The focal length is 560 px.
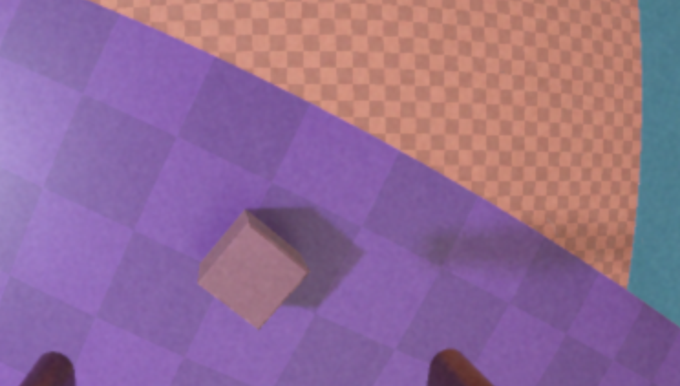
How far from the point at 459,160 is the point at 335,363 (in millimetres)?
127

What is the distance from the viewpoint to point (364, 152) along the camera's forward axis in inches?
11.03

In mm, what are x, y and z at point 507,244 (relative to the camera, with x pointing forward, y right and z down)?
(305, 95, 27)

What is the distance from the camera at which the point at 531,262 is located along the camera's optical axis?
0.310 meters

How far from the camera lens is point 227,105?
0.262 metres

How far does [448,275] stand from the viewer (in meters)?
0.300

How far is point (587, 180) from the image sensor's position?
312 millimetres

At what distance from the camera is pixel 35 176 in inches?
9.68

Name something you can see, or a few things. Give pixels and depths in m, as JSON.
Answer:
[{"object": "cube", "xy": [251, 269], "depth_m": 0.240}]

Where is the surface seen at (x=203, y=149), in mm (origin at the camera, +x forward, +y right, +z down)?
(263, -65, -21)

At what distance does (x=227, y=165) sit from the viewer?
266 millimetres

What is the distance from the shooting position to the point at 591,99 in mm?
306

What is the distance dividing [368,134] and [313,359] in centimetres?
12.1
